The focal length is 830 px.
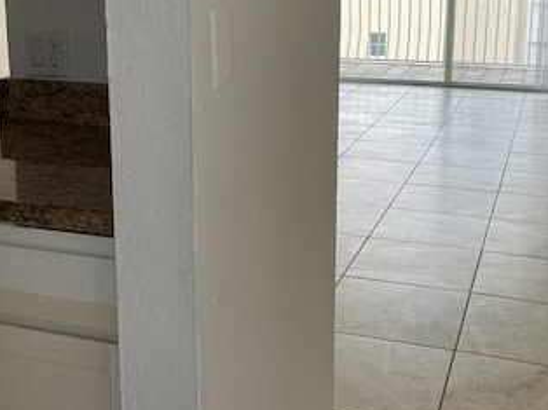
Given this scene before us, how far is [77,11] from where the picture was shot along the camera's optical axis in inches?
78.1

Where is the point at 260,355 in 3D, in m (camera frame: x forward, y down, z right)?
(1.47, 0.26, -0.02)

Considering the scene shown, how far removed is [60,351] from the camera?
1.39m

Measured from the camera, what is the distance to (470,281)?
329 centimetres

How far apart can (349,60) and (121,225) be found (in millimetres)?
7827

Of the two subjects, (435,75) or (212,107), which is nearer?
(212,107)

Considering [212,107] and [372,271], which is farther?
[372,271]

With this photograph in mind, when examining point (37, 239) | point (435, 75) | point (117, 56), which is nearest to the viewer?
point (117, 56)

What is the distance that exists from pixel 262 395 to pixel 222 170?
1.67 ft

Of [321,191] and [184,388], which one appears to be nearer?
[184,388]

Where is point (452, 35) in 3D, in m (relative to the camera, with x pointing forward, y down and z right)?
(7.54, -1.53, 1.61)

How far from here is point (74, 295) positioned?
135 centimetres

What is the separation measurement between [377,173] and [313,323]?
118 inches

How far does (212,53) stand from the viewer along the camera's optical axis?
110 cm

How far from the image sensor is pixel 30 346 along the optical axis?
1.40 metres

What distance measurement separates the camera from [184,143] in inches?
42.0

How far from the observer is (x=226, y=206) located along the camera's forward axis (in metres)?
1.21

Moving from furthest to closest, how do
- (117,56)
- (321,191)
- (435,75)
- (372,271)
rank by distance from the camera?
(435,75) → (372,271) → (321,191) → (117,56)

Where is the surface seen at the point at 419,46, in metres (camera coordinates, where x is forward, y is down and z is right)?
(8.50, -1.62, 1.48)

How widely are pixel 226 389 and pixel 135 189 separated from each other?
37cm

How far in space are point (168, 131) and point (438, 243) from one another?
276cm

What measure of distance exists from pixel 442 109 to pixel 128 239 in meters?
5.78

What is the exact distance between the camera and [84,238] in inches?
52.3
